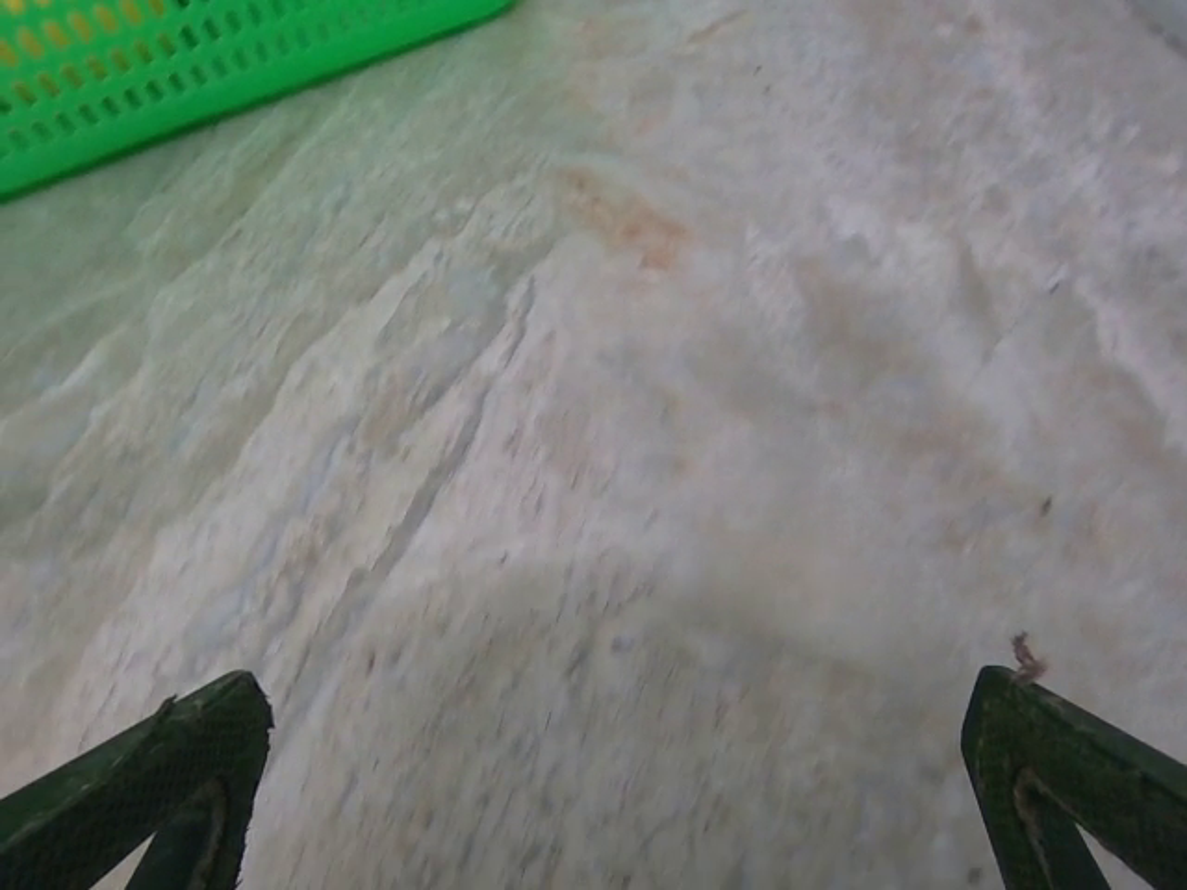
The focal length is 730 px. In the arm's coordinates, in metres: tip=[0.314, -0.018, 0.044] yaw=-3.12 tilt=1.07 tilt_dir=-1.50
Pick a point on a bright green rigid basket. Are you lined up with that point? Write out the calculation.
Bright green rigid basket: pixel (101, 75)
Going straight down, the gripper lands at: (637, 768)
Error right in the picture ≈ -0.159 m
Error up in the picture ≈ 0.197 m
Picture right, in the arm's axes = (cos(yaw), sin(yaw)) = (cos(-3.12), sin(-3.12)) = (-1.000, -0.022)
Picture up, in the arm's axes = (-sin(yaw), cos(yaw)) = (0.022, -1.000)
Move = error right × picture right + error up × picture up = -0.159 × (-1.000, -0.022) + 0.197 × (0.022, -1.000) = (0.163, -0.194) m
Target = tip + move = (0.314, -0.018) + (0.163, -0.194) = (0.477, -0.212) m
Distance to move = √(0.163² + (-0.194)²) = 0.253 m
Lined up (within 0.02 m)? 0.253 ≥ 0.02, so no
